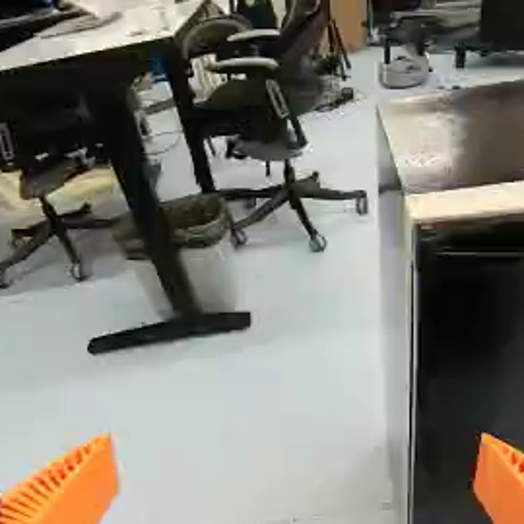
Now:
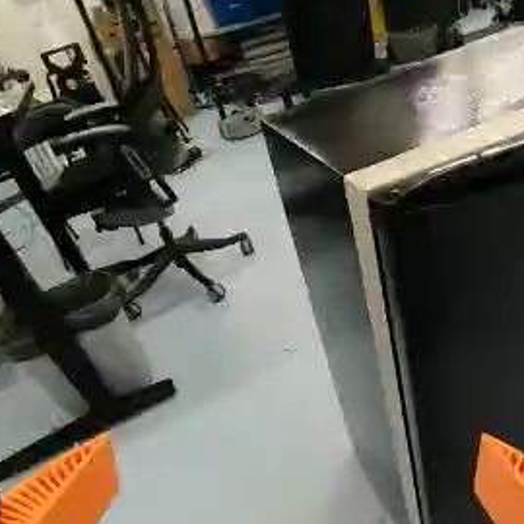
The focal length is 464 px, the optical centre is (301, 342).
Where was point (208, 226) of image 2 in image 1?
[332, 175]
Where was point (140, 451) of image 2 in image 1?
[202, 371]
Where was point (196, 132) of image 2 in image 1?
[356, 71]
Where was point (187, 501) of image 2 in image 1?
[228, 424]
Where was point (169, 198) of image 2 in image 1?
[299, 141]
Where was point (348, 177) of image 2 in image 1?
[408, 198]
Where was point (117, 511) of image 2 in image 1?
[170, 411]
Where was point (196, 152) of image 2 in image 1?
[349, 93]
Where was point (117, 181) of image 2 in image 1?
[256, 113]
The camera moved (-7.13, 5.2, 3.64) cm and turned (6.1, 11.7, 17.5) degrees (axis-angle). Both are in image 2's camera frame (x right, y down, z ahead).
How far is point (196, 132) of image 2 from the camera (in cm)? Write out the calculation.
Match in image 1: (356, 71)
Lens distortion: small
With the camera's turn undone = (356, 71) rotated by (-6.1, -11.7, -17.5) degrees = (188, 140)
Shift in x = 188 - 196 = -8 px, too small to triangulate
Depth: about 430.3 cm
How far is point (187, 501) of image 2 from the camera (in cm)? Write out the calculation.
Match in image 1: (228, 424)
Lens distortion: small
With the camera's turn undone = (228, 424) rotated by (-6.1, -11.7, -17.5) degrees = (163, 516)
Shift in x = 163 - 187 = -24 px
Pixels from centre = 163 - 301 = -138 px
Depth = (focal length * move right - pixels from centre * move ahead) / shift = (464 * (-7.13) - (-138) * 3.64) / (-24) = (-3308.32 - (-502.32)) / (-24) = -2806 / (-24) = 116.9 cm
